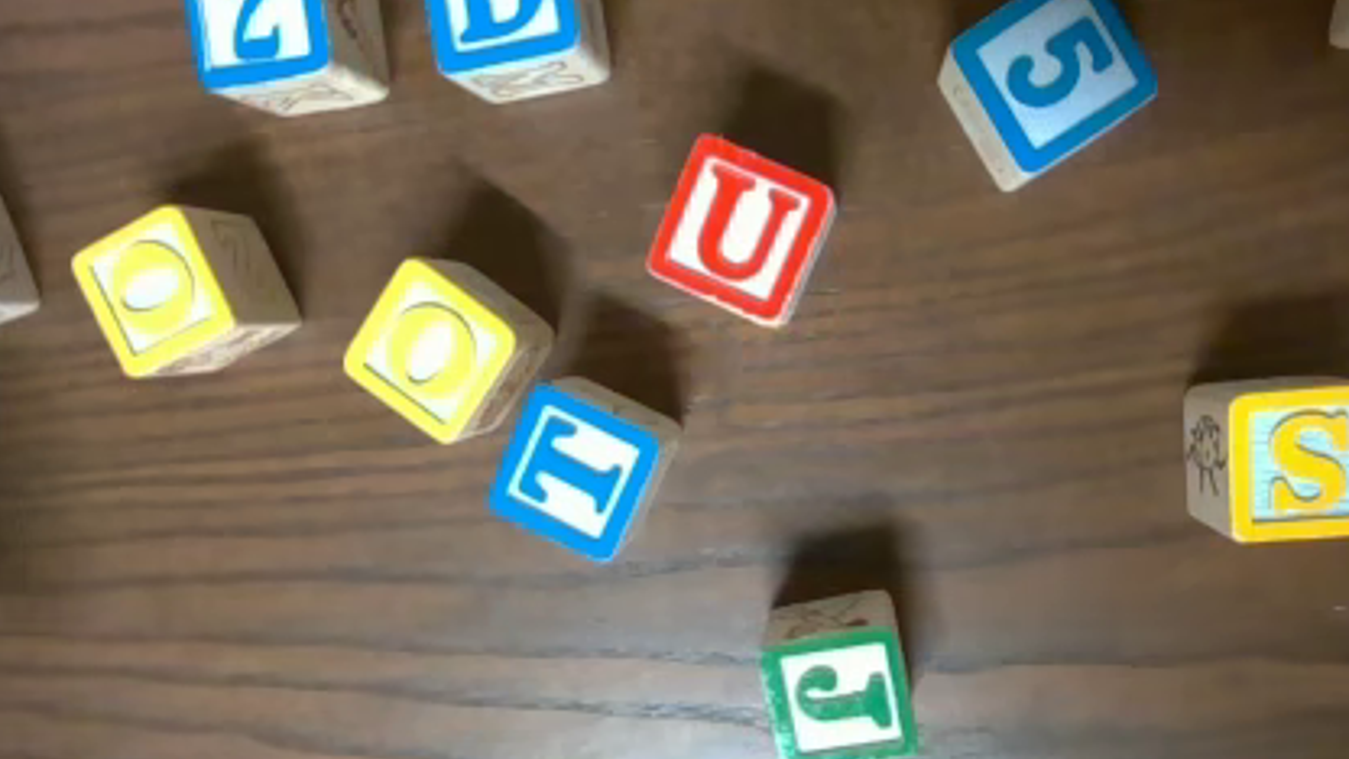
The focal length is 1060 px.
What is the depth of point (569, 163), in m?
0.24
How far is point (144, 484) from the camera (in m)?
0.27
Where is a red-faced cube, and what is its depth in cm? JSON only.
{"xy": [753, 212], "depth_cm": 21.1}
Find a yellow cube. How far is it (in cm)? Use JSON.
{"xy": [183, 287], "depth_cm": 22.8}
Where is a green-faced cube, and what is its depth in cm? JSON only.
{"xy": [831, 640], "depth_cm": 22.5}
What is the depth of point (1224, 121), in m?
0.23
